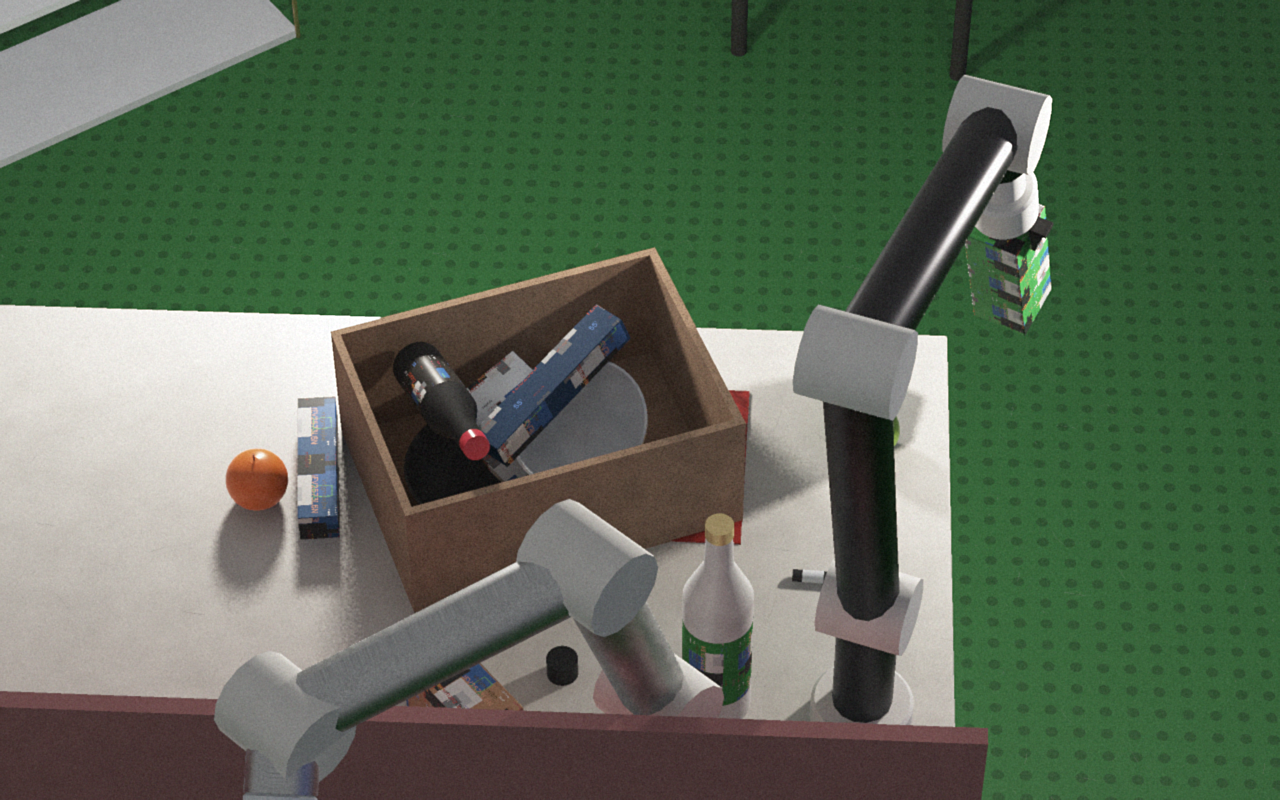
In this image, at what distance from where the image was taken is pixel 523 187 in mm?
5240

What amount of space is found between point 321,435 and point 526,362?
0.868 ft

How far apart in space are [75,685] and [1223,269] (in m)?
2.290

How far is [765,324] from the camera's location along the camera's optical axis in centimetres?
502.2

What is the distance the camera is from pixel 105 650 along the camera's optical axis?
355.5 cm

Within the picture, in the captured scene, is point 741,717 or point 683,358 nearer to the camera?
point 741,717

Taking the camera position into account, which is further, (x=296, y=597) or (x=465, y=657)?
(x=296, y=597)

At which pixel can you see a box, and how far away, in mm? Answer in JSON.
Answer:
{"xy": [553, 384], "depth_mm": 3578}

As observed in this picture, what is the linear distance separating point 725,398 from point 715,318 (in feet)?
4.782

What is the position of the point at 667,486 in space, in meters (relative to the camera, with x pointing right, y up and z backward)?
(0.031, -0.098, -3.586)

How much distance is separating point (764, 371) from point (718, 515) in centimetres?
57.8

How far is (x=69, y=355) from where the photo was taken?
152.22 inches

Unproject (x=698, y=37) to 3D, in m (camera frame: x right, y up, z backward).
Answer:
(0.102, 0.631, -5.495)

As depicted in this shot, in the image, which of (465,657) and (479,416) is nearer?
(465,657)

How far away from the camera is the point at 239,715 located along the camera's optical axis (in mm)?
2970

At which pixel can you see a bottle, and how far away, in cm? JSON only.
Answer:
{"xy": [440, 397], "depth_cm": 356.9}

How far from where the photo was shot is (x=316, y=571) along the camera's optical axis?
363.2 cm

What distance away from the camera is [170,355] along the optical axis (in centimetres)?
386.6

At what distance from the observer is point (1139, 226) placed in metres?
5.169
